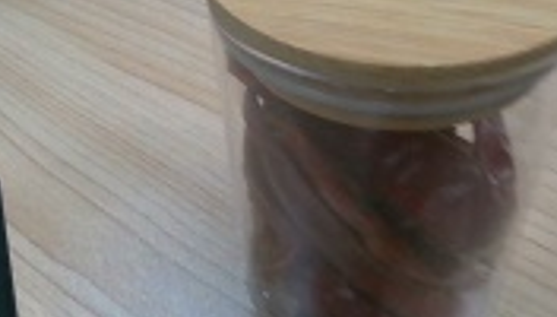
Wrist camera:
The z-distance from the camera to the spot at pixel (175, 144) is 17.9 cm.
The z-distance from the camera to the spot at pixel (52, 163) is 17.5 cm.
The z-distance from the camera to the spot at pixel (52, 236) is 15.8 cm.
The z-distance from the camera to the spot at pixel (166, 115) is 18.7 cm.
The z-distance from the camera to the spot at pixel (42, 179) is 17.1 cm.
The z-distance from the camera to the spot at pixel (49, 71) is 20.3 cm.
